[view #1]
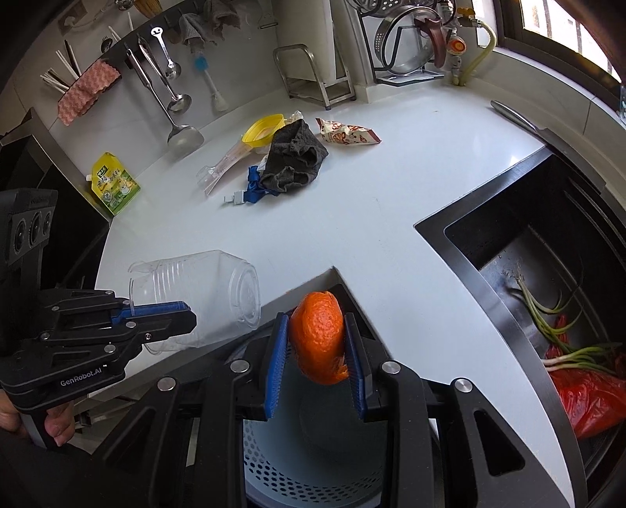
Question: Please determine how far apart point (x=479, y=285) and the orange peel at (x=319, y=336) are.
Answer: 0.171 m

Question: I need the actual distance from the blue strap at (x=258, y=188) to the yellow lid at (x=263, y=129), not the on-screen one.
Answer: 0.126 m

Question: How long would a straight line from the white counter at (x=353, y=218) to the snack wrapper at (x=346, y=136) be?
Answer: 0.158 m

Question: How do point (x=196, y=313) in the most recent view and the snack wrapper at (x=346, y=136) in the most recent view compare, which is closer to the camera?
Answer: point (x=196, y=313) in the most recent view

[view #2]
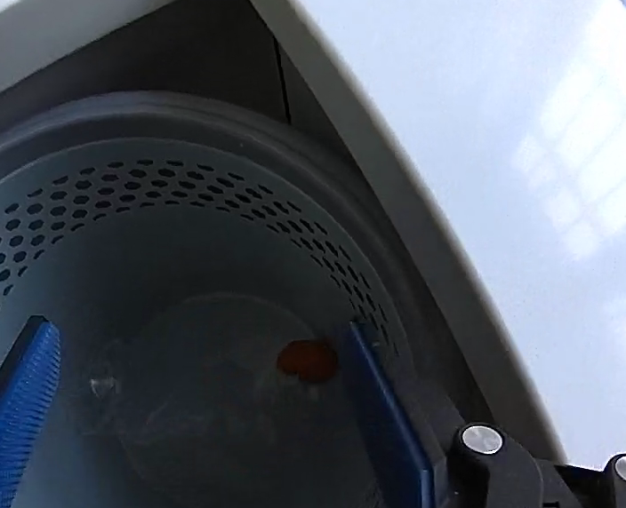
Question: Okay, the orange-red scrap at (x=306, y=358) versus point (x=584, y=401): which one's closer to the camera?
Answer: point (x=584, y=401)

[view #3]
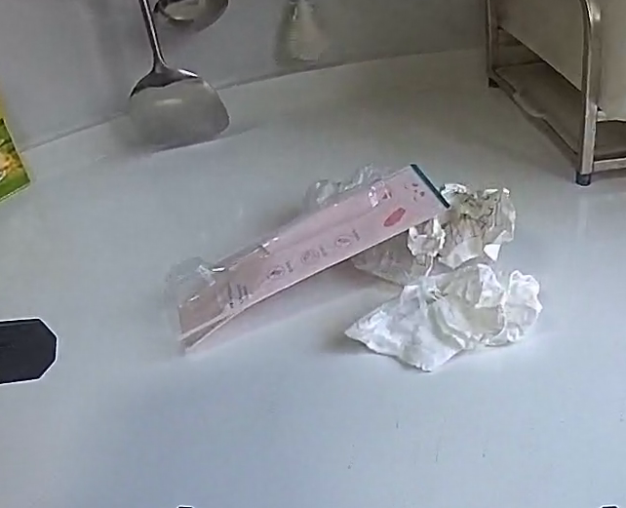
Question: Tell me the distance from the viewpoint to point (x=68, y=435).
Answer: 0.334 m

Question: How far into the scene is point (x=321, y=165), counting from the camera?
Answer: 0.520 m

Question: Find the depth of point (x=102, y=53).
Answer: 0.585 m

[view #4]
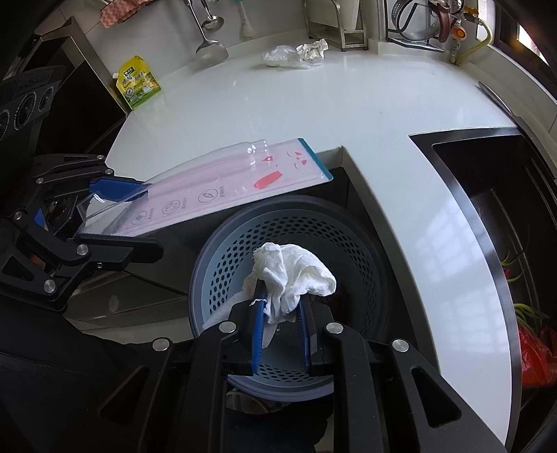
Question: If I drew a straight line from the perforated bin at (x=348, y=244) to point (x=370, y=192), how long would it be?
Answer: 0.119 m

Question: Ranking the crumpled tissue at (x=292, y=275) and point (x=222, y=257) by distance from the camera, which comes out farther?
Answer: point (x=222, y=257)

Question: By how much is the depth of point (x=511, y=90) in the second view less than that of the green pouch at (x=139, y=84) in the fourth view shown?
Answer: 0.320 m

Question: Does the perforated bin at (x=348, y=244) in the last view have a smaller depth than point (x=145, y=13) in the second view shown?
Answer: no

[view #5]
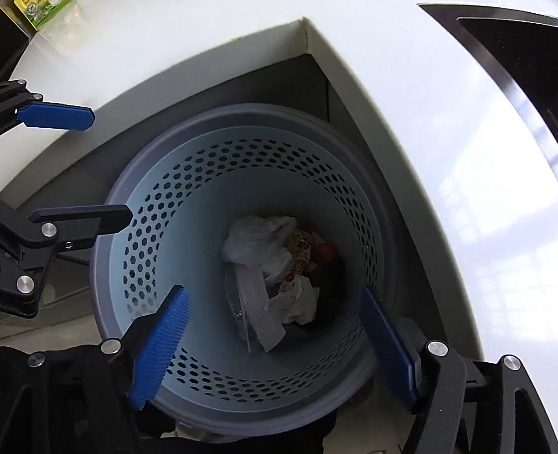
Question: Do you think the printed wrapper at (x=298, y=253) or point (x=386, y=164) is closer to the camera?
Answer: point (x=386, y=164)

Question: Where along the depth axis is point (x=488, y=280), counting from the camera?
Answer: 0.096 m

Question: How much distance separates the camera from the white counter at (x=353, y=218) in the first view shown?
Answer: 0.264 m

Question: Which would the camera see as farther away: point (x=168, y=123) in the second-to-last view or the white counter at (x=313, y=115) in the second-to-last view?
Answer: point (x=168, y=123) in the second-to-last view

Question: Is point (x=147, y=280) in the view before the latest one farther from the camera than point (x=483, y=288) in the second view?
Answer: yes

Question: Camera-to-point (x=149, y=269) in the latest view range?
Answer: 0.285 m

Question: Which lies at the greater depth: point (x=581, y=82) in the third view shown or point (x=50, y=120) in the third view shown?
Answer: point (x=50, y=120) in the third view shown

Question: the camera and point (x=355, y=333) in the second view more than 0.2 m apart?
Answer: no

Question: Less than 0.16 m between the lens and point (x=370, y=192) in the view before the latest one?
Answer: no

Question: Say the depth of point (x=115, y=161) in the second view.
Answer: 0.234 m

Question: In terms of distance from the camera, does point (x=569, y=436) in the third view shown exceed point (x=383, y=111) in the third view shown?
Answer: no

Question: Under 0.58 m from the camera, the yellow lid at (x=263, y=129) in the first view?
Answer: yes

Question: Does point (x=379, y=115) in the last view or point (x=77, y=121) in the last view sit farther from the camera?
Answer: point (x=77, y=121) in the last view

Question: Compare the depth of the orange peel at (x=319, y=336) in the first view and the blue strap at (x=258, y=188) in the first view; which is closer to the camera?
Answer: the orange peel

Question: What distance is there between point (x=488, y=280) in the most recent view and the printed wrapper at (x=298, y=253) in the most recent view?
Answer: 0.307 m

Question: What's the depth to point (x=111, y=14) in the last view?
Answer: 0.231 m

